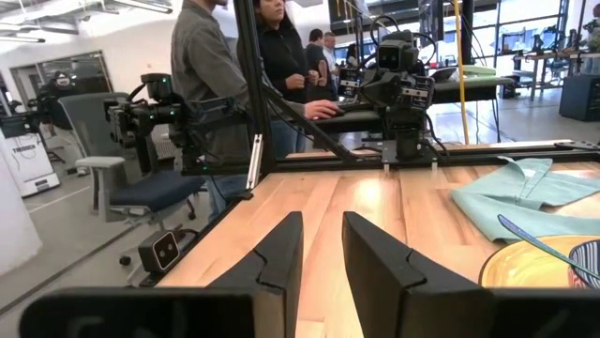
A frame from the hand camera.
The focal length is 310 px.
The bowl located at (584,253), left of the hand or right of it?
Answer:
My answer: right.
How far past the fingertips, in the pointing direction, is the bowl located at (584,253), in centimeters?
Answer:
About 14.2 centimeters along the axis.
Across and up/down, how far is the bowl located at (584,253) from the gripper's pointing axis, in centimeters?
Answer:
Shift 25.7 centimeters to the right and 11.5 centimeters down.
